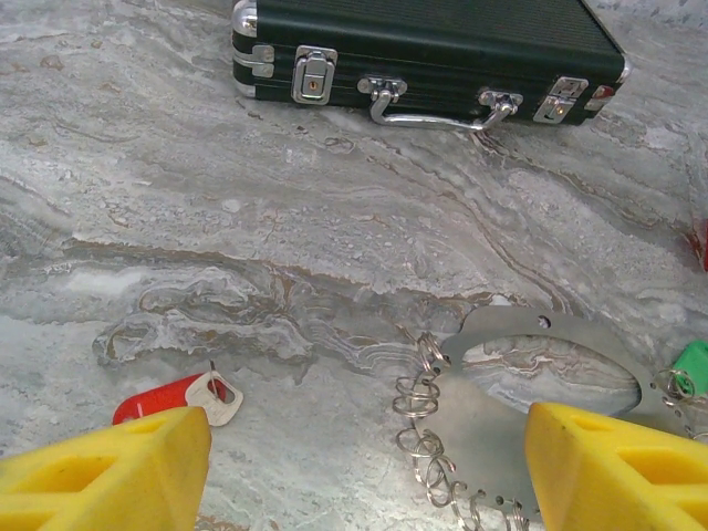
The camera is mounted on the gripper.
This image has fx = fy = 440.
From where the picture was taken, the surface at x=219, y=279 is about 23.9 cm away.
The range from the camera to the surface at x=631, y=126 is 41.1 cm.
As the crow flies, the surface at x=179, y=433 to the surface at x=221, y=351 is 14.4 cm.
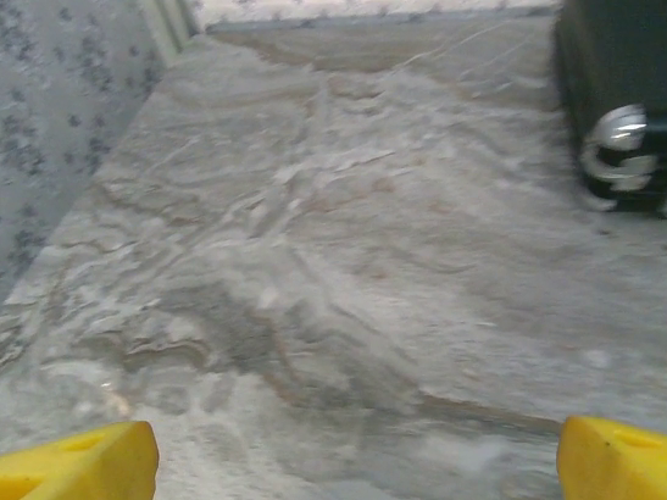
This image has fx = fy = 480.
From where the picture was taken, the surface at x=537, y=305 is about 24.9 cm away.
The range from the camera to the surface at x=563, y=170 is 30.6 cm.
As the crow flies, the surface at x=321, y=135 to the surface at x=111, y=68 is 24.3 cm.
